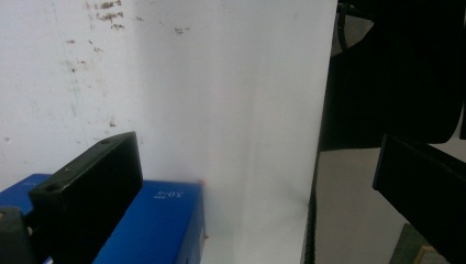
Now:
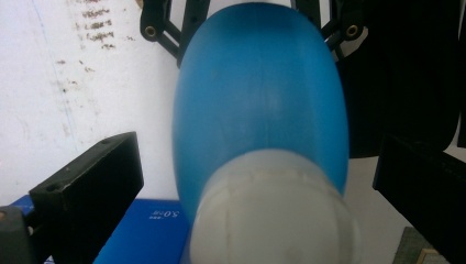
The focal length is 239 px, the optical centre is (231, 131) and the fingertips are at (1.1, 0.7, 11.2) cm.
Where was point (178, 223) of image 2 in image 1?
[182, 204]
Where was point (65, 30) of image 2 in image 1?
[75, 9]
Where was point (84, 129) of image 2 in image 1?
[91, 109]
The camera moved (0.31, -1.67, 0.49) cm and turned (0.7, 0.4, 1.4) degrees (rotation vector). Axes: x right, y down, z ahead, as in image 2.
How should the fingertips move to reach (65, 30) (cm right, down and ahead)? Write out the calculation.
Same point in image 1: (75, 9)
Lens distortion: small
With the camera's turn undone = (75, 9) rotated by (-0.7, -0.4, -1.4) degrees = (71, 16)
Parallax in y = 16 − 30 = -14 px
Pixels from centre = 16 − 131 = -115 px
Depth = (focal length × move down − pixels from centre × move ahead) / parallax = (239 × (-1.67) − (-115) × 0.49) / (-14) = (-399.13 − (-56.35)) / (-14) = -342.78 / (-14) = 24.5 cm
Right of the camera ≈ -17.3 cm
Down from the camera ≈ -10.5 cm
Offset = (right, down, depth) − fingertips = (-17.3, -10.5, 24.5) − (1.1, 0.7, 11.2) = (-18.4, -11.2, 13.3) cm
Would the fingertips close on that exact spot? no
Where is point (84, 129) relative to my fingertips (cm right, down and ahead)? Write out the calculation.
Same point in image 1: (91, 109)
Lens distortion: small
With the camera's turn undone = (91, 109) rotated by (-0.7, -0.4, -1.4) degrees = (88, 115)
Parallax in y = 115 − 129 = -14 px
Pixels from centre = 115 − 131 = -16 px
Depth = (focal length × move down − pixels from centre × move ahead) / parallax = (239 × (-1.67) − (-16) × 0.49) / (-14) = (-399.13 − (-7.84)) / (-14) = -391.29 / (-14) = 27.9 cm
Right of the camera ≈ -17.5 cm
Down from the camera ≈ -0.3 cm
Offset = (right, down, depth) − fingertips = (-17.5, -0.3, 27.9) − (1.1, 0.7, 11.2) = (-18.6, -1.0, 16.7) cm
Would the fingertips close on that exact spot? no
